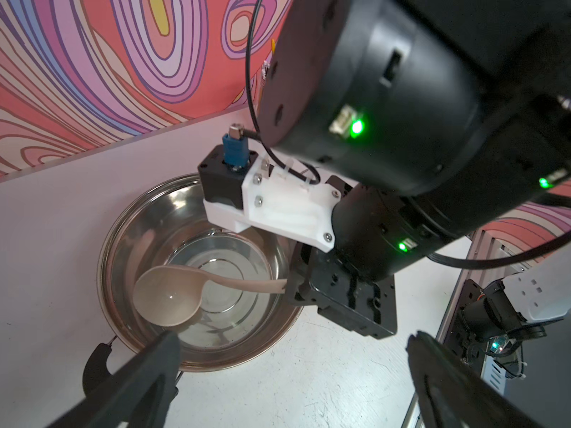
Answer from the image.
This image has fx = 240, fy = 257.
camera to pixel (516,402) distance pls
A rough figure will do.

16 inches.

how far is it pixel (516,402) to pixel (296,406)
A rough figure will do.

16 inches.

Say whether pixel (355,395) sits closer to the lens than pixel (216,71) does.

Yep.

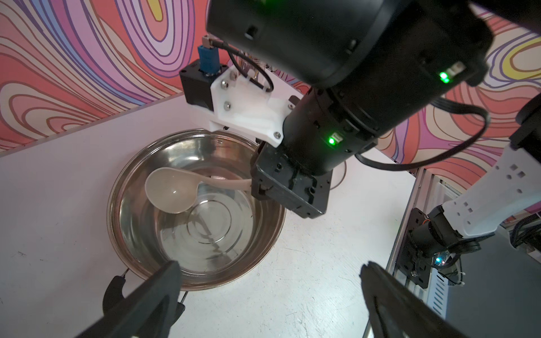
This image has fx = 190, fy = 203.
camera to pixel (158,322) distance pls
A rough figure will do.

3 inches.

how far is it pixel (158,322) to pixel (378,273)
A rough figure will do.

4 inches.

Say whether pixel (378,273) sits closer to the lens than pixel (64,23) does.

Yep.

